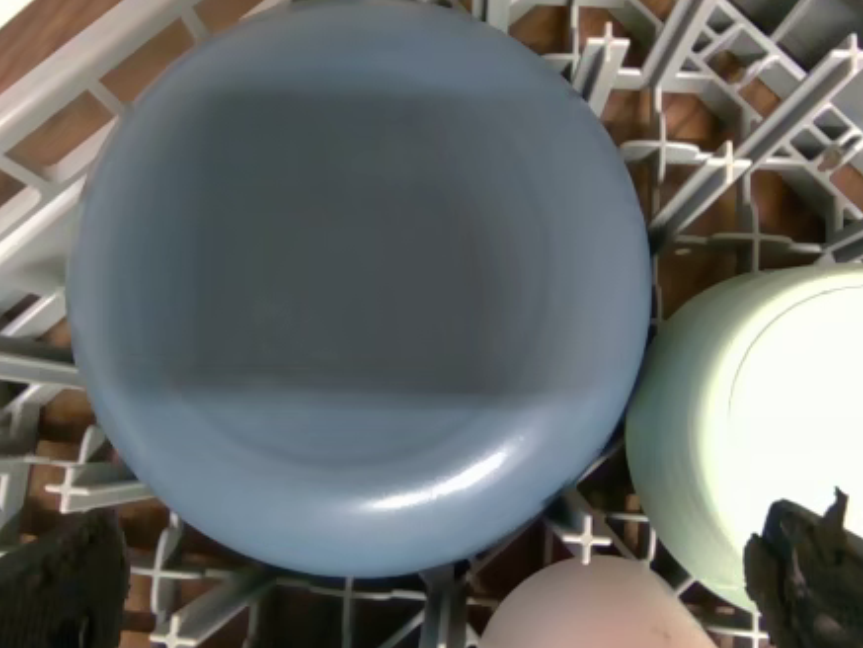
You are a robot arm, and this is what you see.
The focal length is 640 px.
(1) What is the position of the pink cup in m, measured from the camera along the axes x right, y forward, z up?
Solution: (0.046, 0.177, -0.086)
